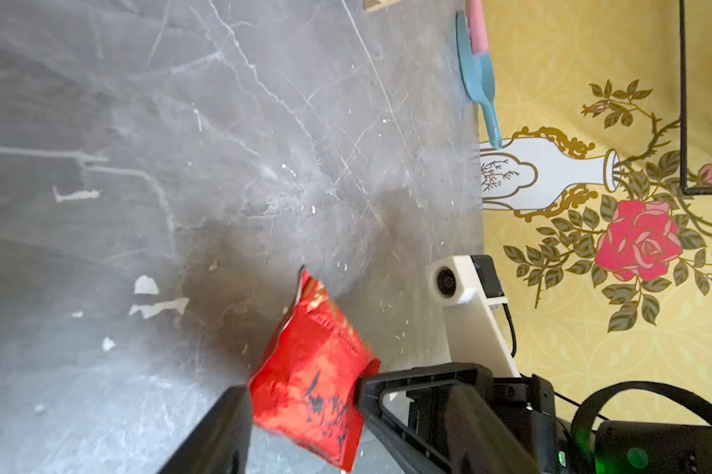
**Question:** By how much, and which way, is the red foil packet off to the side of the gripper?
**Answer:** 1.3 centimetres to the left.

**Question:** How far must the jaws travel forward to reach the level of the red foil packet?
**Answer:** About 5.2 centimetres.

